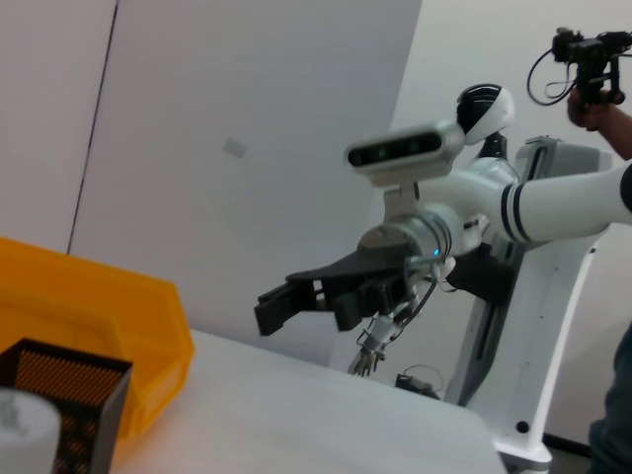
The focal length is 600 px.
Prompt: What distance separates the point at (207, 224) from the camera? Use centimeters.
Response: 84.4

Prompt: what is distance of the point at (602, 27) to the camera
Use centimeters.
Response: 243.5

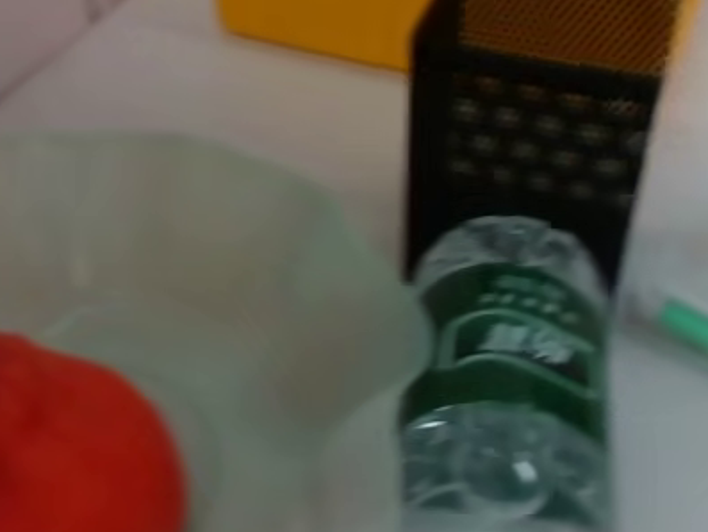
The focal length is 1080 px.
Prompt: What distance separates the point at (516, 74) from the camera? Use centimeters.
Response: 30.8

Prompt: what is distance of the point at (644, 211) to the camera
Use centimeters.
Response: 42.7

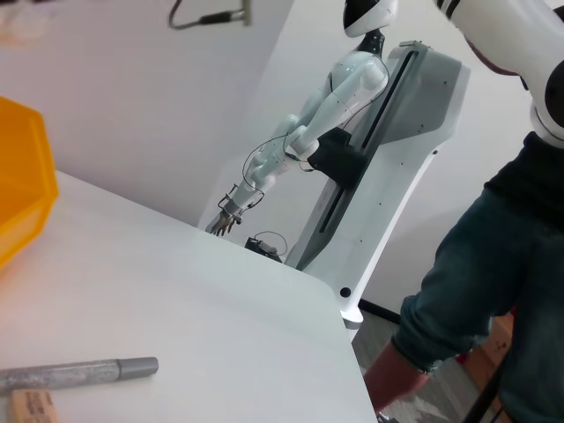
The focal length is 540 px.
Prompt: What distance separates the point at (33, 350) from the camera? Use centimeters.
Response: 36.2

Prompt: what is distance of the point at (359, 391) to the camera
Use centimeters.
Response: 51.2

